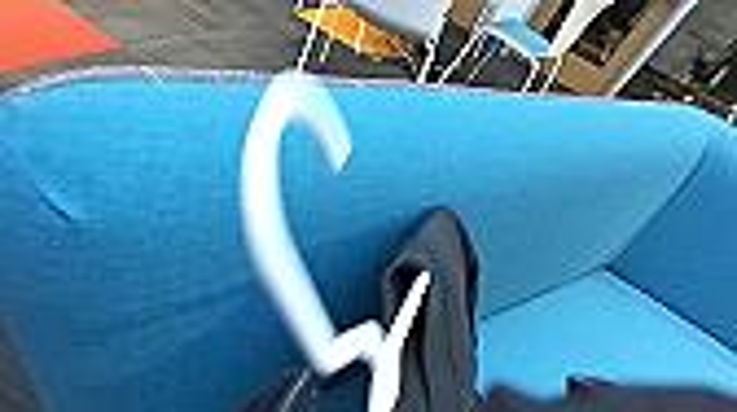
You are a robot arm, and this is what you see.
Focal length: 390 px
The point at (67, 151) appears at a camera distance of 0.192 m.
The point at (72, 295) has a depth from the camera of 0.221 m.
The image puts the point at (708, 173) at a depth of 0.719 m.
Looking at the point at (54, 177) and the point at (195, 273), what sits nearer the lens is the point at (54, 177).
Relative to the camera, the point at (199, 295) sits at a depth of 0.259 m.
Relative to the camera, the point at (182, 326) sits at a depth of 0.267 m.
